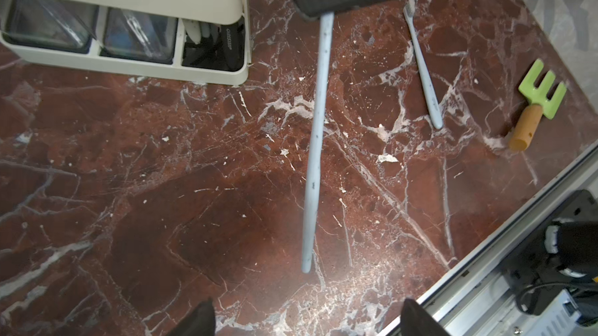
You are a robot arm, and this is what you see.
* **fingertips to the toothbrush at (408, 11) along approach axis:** 34.2 cm
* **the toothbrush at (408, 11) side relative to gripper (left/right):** right
